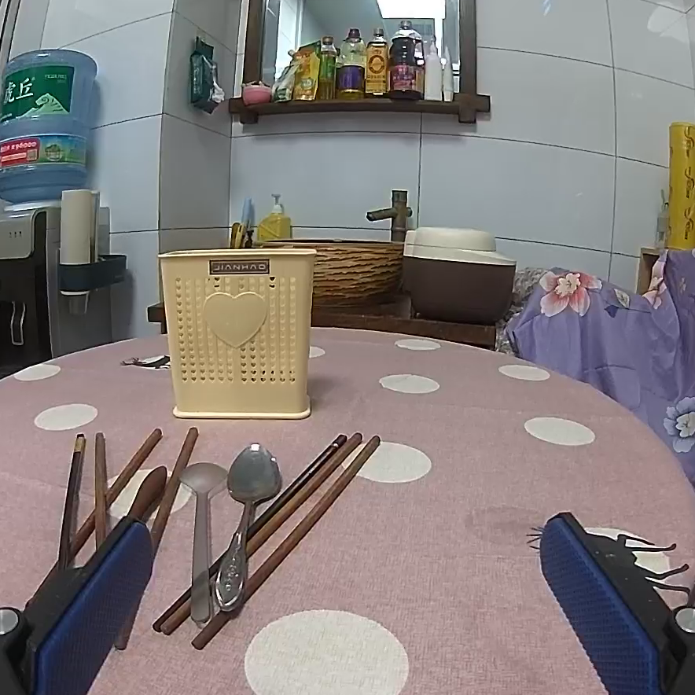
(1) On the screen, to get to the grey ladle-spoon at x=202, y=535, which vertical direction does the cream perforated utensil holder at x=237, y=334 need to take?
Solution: down
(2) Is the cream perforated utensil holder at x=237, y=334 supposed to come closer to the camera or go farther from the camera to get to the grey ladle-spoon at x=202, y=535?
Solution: closer
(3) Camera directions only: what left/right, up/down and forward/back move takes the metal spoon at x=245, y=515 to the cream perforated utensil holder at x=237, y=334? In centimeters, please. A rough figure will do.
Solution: 3 left; 12 up; 14 forward
